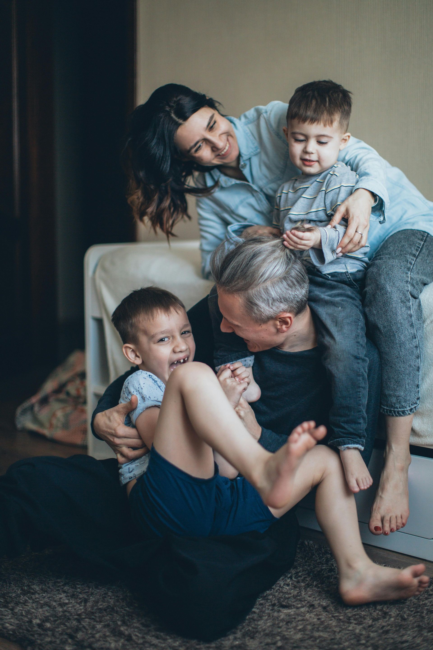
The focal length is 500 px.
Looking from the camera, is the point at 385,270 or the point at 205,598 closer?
the point at 205,598

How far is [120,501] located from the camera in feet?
3.63

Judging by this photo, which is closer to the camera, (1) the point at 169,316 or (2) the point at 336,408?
(2) the point at 336,408

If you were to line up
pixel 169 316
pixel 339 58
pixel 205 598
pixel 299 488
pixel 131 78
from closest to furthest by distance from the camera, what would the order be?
pixel 205 598, pixel 299 488, pixel 169 316, pixel 339 58, pixel 131 78

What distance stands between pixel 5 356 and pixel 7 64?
153 cm

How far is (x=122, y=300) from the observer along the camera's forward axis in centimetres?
128

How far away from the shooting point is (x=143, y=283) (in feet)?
5.08

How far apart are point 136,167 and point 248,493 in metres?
0.88

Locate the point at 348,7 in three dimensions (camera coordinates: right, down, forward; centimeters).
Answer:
(50, -119, 189)

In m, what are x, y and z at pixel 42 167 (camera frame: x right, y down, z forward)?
(-0.99, -0.90, 2.87)

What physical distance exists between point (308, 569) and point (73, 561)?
0.51m

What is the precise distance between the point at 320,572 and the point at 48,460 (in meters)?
0.63

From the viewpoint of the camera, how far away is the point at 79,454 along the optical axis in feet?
3.86

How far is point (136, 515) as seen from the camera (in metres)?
0.98

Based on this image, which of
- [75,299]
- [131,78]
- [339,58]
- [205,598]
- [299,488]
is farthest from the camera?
[75,299]

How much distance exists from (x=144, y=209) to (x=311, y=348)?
0.65 metres

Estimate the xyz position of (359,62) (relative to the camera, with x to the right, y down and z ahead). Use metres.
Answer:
(0.54, -0.99, 1.90)

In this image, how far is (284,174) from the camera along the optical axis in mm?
1419

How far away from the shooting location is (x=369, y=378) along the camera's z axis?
102 cm

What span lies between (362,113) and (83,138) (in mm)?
2122

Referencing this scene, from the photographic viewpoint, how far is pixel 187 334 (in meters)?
1.21

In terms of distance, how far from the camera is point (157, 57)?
2414mm

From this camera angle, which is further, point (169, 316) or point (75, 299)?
point (75, 299)
